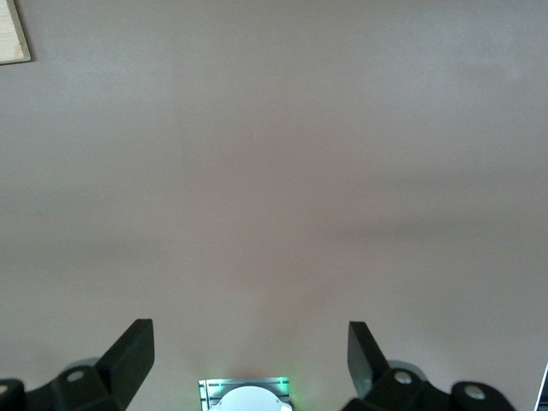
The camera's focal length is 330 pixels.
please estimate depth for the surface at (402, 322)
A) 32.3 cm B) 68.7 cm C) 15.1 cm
B) 68.7 cm

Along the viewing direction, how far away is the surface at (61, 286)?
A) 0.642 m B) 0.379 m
A) 0.642 m

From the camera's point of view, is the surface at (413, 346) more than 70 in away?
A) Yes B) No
B) No

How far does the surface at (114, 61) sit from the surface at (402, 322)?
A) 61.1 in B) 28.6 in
B) 28.6 in

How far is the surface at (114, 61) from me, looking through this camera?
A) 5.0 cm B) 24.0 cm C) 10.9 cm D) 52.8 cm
D) 52.8 cm

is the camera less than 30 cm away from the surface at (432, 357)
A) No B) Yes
A) No

